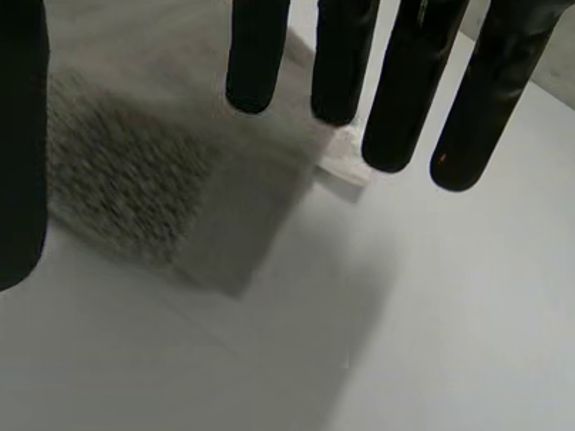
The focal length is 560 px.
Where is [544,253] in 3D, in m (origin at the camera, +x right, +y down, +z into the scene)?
(0.164, 0.025, 0.366)

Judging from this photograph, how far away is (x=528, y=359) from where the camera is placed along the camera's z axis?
0.292 metres

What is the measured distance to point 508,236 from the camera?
358mm

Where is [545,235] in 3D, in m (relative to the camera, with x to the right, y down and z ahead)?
(0.171, 0.014, 0.383)

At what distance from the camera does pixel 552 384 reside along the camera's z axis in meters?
0.289

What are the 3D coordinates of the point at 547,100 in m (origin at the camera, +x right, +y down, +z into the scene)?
(0.255, -0.113, 0.573)

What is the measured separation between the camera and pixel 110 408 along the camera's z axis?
172mm

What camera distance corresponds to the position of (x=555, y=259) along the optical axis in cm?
36.9

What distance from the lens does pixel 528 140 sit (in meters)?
0.476

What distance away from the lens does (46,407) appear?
0.162 meters

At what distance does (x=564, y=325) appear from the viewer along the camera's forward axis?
32.7 cm

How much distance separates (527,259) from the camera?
35.3cm
